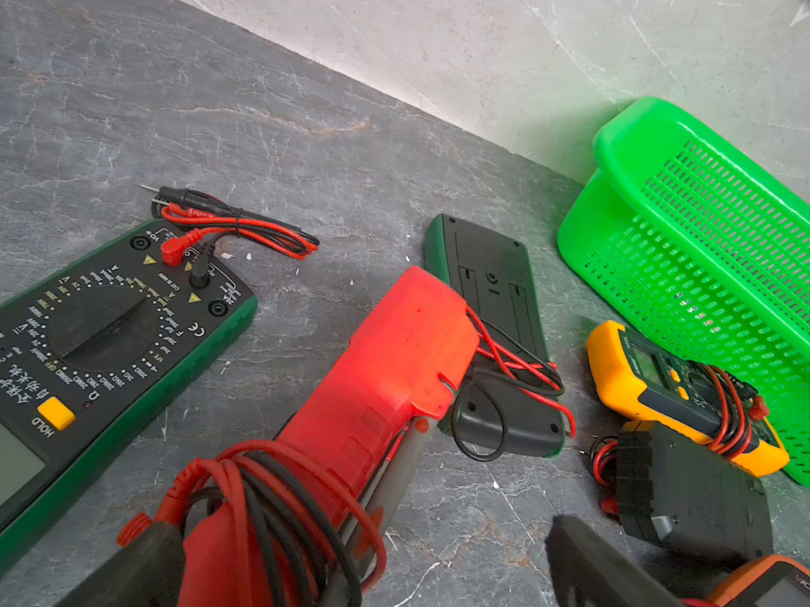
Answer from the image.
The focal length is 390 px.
**If horizontal pixel positions are counted from the image's right edge, is the large green-edged multimeter located at (17, 402)'s value larger or smaller than the gripper's?**
larger

**To nudge the large green-edged multimeter located at (17, 402) with the gripper, which way should the gripper head, left or right, from the camera's view?**
left

